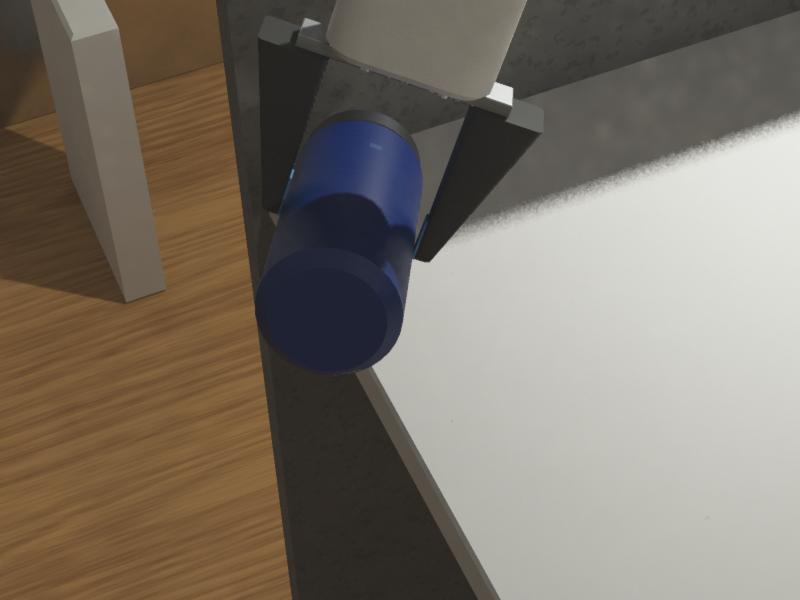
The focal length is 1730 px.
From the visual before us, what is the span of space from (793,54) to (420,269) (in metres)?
0.279

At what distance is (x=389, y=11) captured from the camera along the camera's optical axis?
2.265 ft

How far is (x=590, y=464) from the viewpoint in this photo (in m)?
0.837

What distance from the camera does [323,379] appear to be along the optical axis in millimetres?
1119

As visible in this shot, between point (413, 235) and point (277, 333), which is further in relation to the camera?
point (413, 235)

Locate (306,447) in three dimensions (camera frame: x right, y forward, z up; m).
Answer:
(-0.063, 1.164, -0.099)

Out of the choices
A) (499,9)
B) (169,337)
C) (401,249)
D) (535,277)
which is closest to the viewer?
(499,9)

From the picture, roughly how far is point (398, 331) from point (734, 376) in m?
0.231

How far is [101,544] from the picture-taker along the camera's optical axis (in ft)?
5.137

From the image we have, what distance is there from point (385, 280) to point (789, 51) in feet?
1.407

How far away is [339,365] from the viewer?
2.363 feet

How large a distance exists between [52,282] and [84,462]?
23.5cm

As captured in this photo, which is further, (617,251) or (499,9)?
(617,251)

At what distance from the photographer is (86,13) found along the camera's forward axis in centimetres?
150.9

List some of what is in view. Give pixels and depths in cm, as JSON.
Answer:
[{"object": "jar", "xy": [343, 246], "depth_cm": 70.1}]

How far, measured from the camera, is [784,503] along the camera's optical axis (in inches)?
32.29

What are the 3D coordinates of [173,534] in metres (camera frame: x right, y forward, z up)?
(-0.206, 1.571, -0.213)

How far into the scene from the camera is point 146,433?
164.7 cm
